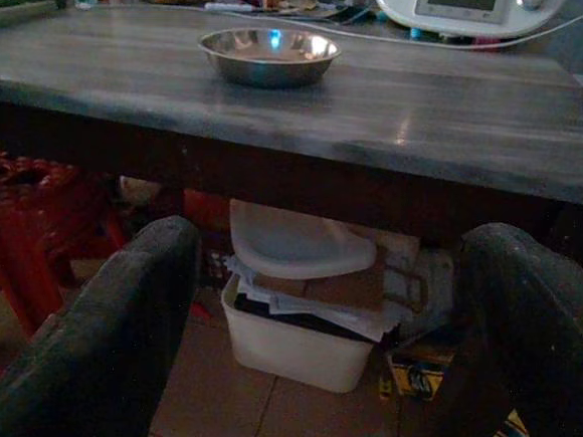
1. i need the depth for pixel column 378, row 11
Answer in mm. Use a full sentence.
From where the picture was taken, pixel column 378, row 11 is about 664 mm away.
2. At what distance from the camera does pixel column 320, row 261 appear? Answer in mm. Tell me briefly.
Pixel column 320, row 261 is at a depth of 773 mm.
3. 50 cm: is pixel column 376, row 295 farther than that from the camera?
yes
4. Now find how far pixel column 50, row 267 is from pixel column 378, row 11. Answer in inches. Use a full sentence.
A straight line from pixel column 378, row 11 to pixel column 50, row 267 would be 26.7 in long.
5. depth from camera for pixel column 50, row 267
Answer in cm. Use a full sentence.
The range from the camera to pixel column 50, row 267 is 66.8 cm.
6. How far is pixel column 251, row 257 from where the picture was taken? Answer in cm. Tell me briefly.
Pixel column 251, row 257 sits 78.1 cm from the camera.
